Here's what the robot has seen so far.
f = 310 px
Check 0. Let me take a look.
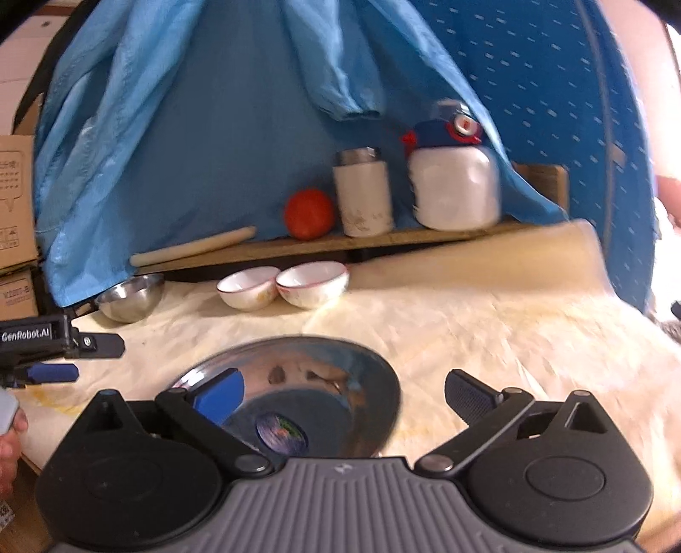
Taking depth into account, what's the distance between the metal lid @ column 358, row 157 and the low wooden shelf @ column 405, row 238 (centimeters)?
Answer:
11.3 cm or so.
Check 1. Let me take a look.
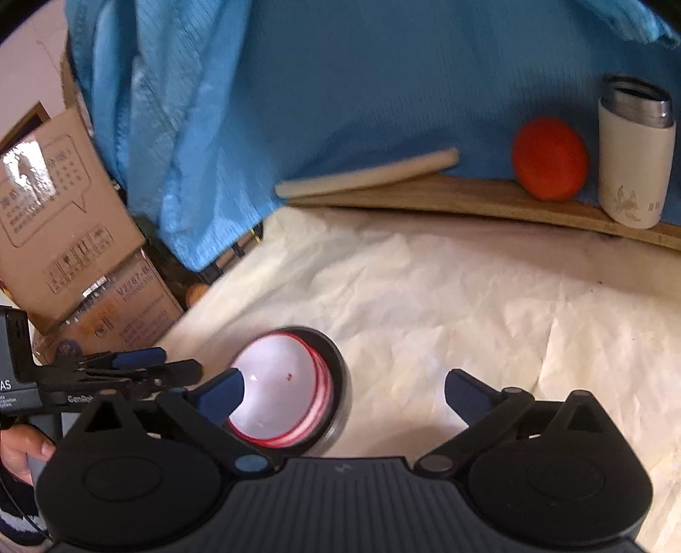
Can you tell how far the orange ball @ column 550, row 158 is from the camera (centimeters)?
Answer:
Somewhere near 18.9 cm.
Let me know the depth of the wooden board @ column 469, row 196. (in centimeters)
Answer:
Its depth is about 26.6 cm.
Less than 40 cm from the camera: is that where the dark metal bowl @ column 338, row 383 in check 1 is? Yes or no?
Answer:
yes
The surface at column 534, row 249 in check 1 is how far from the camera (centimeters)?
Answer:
Maybe 26.3 cm.
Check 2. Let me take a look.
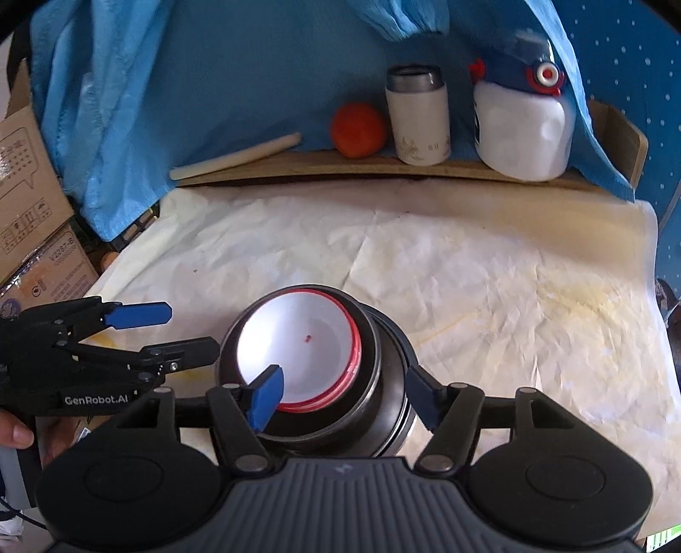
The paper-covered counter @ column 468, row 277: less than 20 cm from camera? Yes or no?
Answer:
no
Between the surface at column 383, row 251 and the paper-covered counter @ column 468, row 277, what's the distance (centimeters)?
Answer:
They're about 9.8 cm apart.
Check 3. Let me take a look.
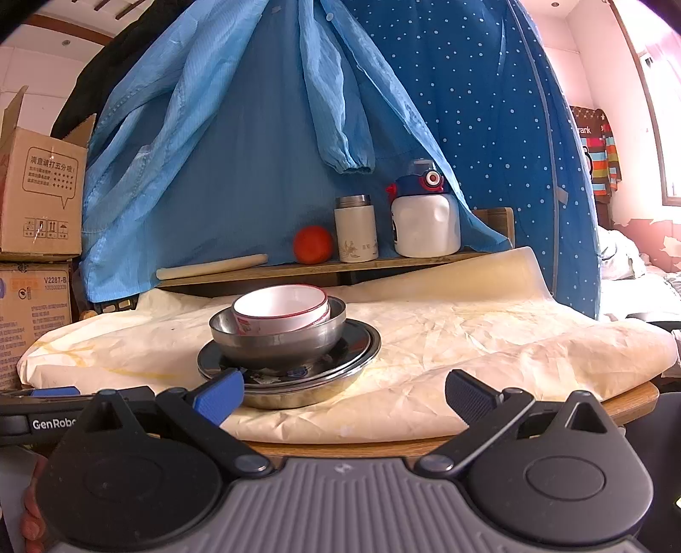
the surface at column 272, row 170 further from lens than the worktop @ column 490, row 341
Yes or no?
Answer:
yes
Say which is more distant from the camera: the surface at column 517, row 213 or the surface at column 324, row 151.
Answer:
Looks like the surface at column 517, row 213.
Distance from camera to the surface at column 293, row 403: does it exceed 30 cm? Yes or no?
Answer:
no
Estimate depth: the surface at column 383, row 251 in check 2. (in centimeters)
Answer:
I'd say 34.4 cm.
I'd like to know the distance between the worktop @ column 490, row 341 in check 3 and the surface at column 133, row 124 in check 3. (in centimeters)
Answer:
My estimate is 63.1 cm.
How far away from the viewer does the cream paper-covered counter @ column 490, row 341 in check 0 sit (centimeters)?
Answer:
Estimated at 23.5 cm.
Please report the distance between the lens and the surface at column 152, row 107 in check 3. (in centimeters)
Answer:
Roughly 41.2 cm.
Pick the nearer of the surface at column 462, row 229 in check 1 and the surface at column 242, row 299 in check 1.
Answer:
The surface at column 462, row 229 in check 1, I think.
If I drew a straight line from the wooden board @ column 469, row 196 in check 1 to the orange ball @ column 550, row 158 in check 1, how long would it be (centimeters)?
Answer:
About 9.0 cm.
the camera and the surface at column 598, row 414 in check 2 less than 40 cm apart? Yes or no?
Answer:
yes
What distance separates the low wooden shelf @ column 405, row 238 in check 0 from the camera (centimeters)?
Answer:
Approximately 37.1 cm.
